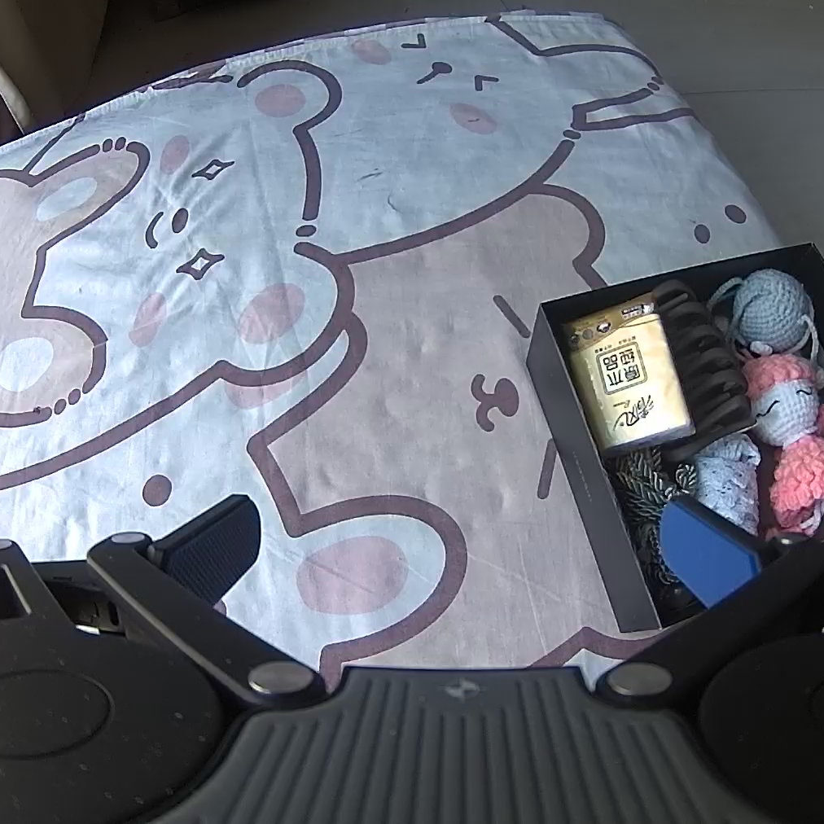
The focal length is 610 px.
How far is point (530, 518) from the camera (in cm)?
33.6
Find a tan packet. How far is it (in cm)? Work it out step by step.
Pixel: (622, 366)
Edge pixels: (578, 394), (672, 364)
Size in the image = √((672 - 578)² + (394 - 364)²) = 99 px
Real size ≈ 5.2 cm
Depth = focal length × real size / size in the image = 610 × 5.2 / 99 = 32.0 cm
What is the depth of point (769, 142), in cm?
73.8
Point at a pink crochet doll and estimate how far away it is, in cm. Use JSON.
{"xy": [817, 472], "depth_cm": 29.0}
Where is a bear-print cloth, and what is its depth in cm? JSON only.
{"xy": [273, 278], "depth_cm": 40.9}
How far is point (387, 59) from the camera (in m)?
0.523
